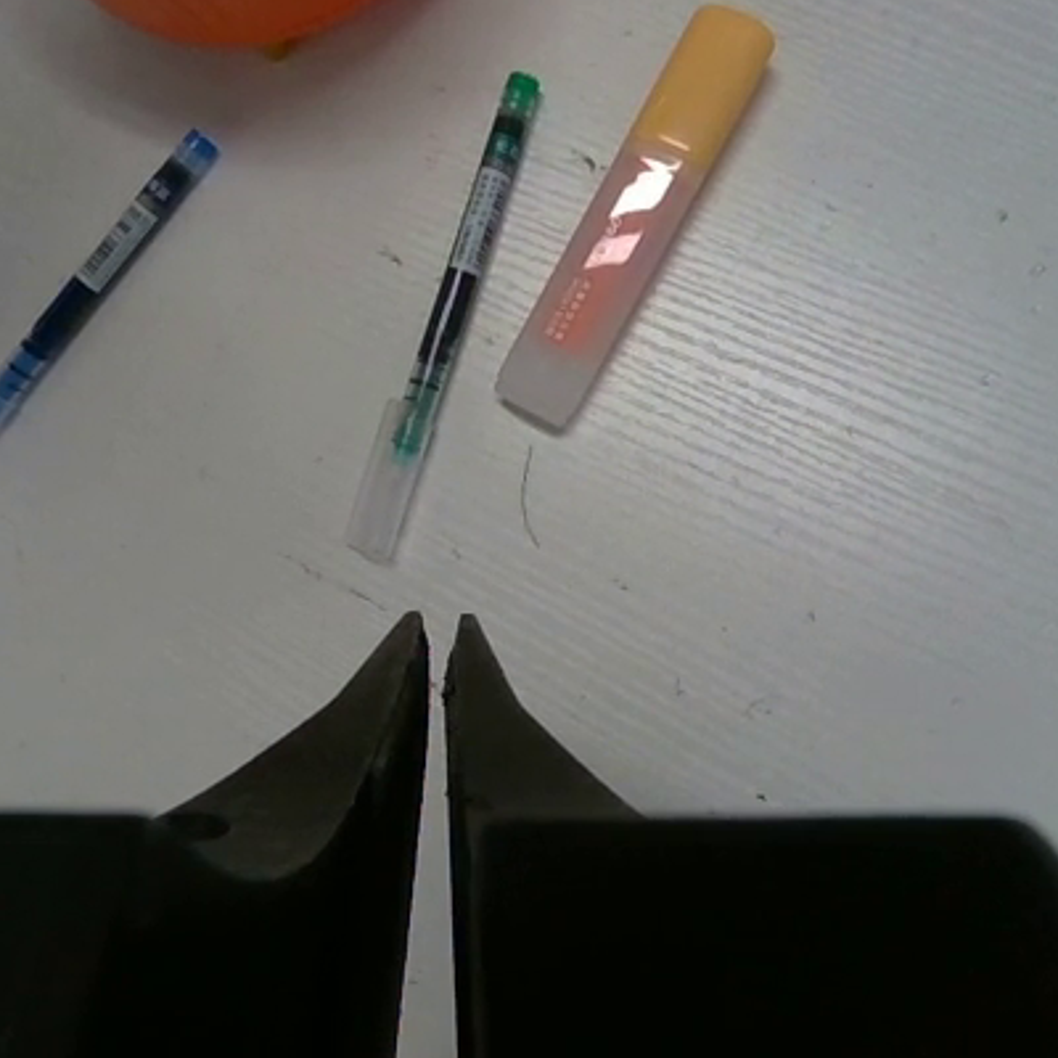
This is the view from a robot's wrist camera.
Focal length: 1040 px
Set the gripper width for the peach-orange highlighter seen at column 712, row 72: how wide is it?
23 mm
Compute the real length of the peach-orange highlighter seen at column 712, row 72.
118 mm
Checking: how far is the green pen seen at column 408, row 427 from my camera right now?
289 mm
